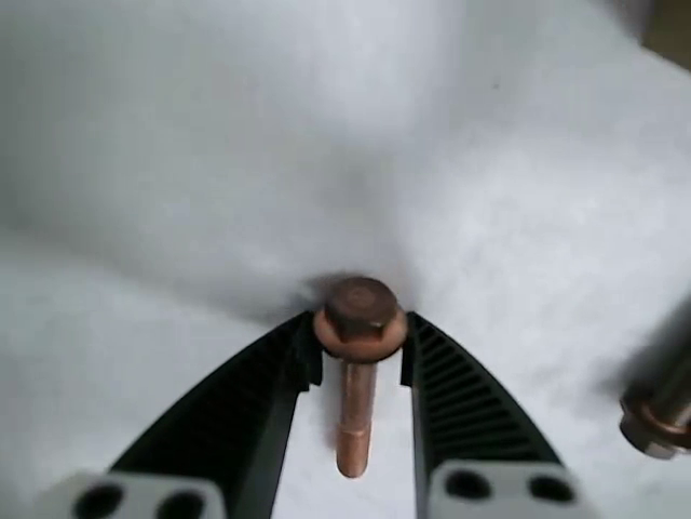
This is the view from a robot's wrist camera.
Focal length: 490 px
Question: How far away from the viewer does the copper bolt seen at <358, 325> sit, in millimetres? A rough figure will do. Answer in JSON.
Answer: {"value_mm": 121}

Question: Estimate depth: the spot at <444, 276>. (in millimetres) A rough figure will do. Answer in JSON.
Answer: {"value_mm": 132}

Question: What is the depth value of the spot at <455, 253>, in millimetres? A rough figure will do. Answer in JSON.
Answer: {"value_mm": 128}

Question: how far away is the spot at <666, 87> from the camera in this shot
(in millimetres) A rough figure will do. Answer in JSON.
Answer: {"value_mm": 103}

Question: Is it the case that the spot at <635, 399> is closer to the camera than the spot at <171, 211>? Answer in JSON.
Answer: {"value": false}

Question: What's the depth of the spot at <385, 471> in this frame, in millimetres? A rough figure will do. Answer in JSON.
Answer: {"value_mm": 187}

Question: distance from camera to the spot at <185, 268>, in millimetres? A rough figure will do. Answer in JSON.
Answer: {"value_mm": 130}

